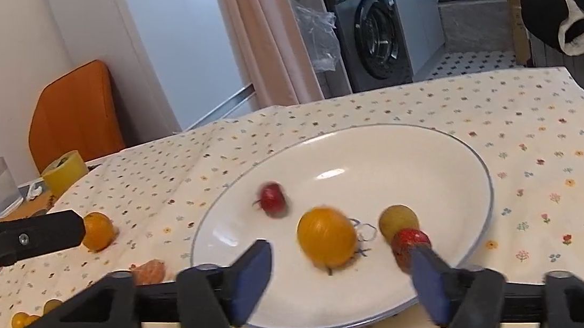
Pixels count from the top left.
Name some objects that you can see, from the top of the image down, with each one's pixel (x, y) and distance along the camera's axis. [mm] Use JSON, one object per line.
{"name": "orange chair", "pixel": [76, 111], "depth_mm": 1076}
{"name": "yellow tape roll", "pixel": [63, 172], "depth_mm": 522}
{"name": "red fruit", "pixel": [271, 199], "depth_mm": 302}
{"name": "green fruit", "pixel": [395, 218], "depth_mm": 246}
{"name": "orange fruit", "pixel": [100, 231], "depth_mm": 354}
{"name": "orange fruit", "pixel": [326, 235], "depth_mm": 245}
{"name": "red fruit", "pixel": [405, 239], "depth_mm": 225}

